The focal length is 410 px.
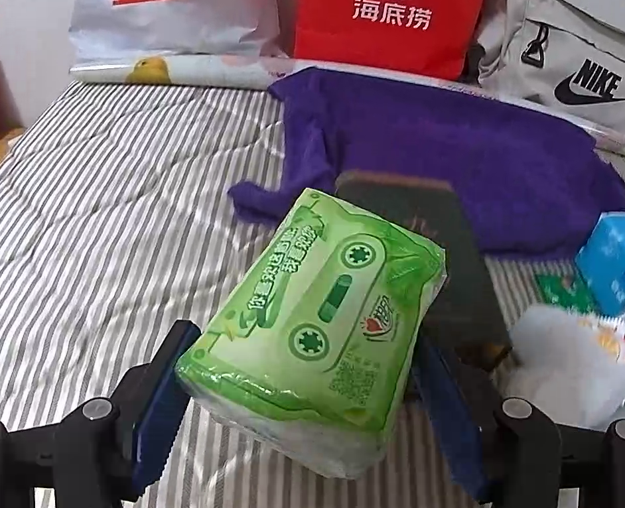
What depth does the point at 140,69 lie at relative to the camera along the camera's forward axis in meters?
0.382

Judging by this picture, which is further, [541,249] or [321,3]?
[321,3]

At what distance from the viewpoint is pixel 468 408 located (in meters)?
0.078

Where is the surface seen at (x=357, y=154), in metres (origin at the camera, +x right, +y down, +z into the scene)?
(0.040, -0.088, 0.351)

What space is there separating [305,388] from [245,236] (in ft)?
0.652

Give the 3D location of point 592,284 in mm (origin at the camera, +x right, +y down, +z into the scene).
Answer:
(231, 30, 280)

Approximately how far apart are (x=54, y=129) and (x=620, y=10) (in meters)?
0.872

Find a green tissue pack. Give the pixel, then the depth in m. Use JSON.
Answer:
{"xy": [318, 327], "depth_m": 0.100}

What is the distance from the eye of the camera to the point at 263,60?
397 millimetres

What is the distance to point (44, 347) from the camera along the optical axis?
7.77 inches

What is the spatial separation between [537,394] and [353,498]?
106 millimetres

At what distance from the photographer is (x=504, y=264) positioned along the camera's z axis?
294mm

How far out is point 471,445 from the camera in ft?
0.236

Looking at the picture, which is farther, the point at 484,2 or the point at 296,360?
the point at 484,2

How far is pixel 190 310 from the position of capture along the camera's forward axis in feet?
0.771

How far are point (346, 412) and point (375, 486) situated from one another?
124 millimetres

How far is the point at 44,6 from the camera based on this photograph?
1.479 feet

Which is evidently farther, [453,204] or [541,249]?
[541,249]
